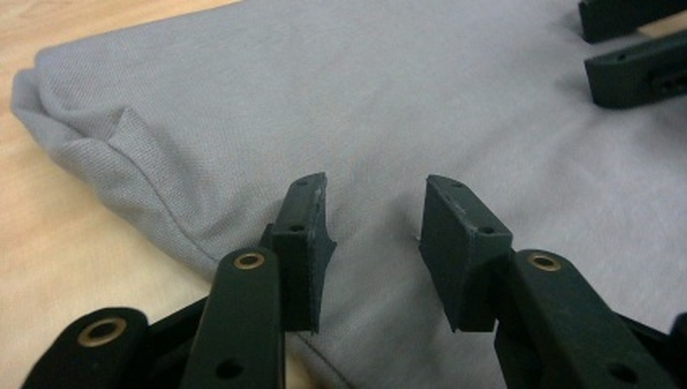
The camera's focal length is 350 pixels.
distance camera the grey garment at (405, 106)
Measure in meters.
0.131

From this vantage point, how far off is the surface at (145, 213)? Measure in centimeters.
9.4

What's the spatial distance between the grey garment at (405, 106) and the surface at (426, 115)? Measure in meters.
0.009

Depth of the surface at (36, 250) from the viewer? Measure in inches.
4.2

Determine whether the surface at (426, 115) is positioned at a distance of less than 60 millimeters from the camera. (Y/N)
N

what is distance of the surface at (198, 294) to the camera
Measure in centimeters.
9.4

